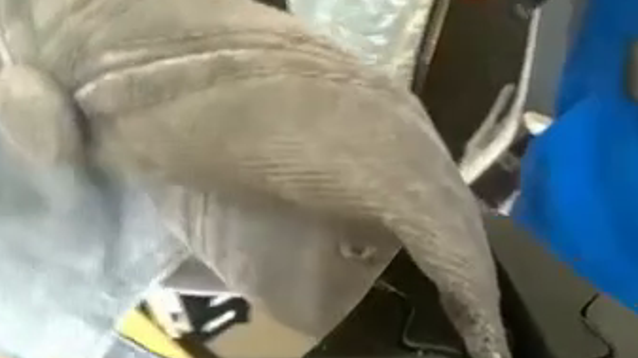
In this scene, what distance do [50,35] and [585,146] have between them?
68.1 cm

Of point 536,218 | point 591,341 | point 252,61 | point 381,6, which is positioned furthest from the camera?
point 381,6

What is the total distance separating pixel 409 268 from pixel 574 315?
0.91 inches

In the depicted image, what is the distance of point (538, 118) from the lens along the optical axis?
1512 mm

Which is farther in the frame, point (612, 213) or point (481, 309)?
point (612, 213)

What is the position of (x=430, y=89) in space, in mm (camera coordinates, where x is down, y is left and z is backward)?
(-357, -450, -2411)

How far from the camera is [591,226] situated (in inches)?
27.99

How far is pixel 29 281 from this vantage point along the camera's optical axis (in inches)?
6.08

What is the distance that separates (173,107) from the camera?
0.382 ft

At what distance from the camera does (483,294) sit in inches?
2.90

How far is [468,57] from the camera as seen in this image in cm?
225.6

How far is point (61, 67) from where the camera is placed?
0.125 metres

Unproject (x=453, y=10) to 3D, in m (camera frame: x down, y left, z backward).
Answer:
(-0.645, -0.514, -2.266)

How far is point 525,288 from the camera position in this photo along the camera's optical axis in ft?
0.240

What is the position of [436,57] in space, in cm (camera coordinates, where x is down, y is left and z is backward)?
(-47.8, -46.3, -235.7)

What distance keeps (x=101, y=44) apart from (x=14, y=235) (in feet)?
0.179

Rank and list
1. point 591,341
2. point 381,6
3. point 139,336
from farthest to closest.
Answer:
point 381,6, point 139,336, point 591,341

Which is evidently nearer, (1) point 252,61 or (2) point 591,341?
(2) point 591,341

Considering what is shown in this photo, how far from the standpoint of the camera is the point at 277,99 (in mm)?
107

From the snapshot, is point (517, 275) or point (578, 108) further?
point (578, 108)

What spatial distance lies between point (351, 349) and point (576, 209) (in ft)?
2.383

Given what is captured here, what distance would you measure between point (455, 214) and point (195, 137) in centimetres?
5.0

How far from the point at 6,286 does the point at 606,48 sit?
659 mm
